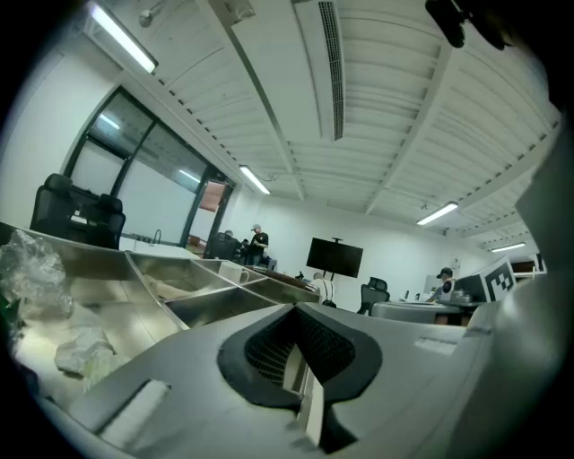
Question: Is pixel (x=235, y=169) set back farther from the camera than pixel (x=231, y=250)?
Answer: Yes.

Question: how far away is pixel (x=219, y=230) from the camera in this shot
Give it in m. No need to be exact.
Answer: 3.5 m.

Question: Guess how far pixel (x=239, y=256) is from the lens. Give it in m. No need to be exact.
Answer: 3.2 m.

